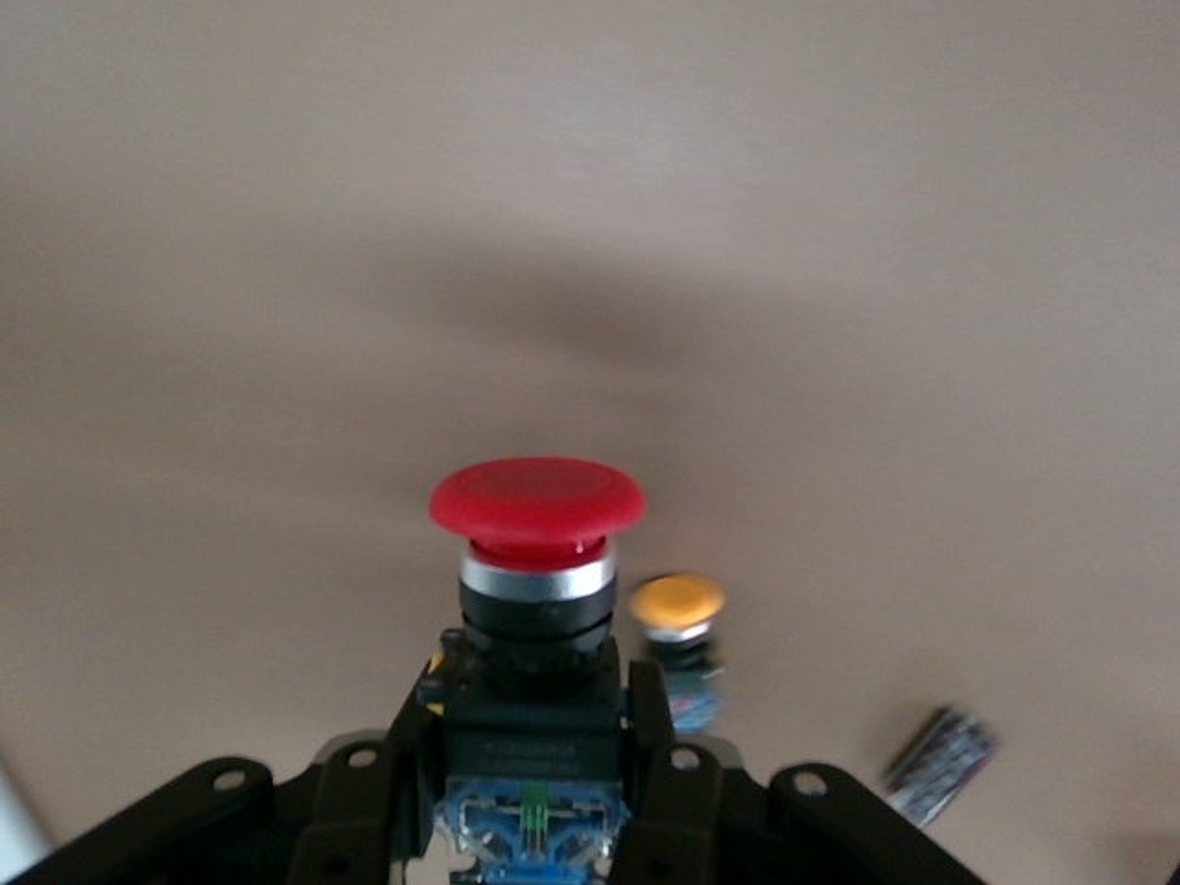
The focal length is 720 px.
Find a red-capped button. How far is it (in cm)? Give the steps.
Position in the image: (535, 515)
Edge pixels: (430, 514), (640, 514)
Span in the image = 640 - 430 = 210 px
True span ~ 4.1 cm
Distance from the camera = focal length * true span / span in the image = 720 * 4.1 / 210 = 14.1 cm
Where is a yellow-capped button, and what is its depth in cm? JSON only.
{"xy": [673, 600], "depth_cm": 35.9}
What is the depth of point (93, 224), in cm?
32.9
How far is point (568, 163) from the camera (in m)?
0.32
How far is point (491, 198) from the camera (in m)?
0.32
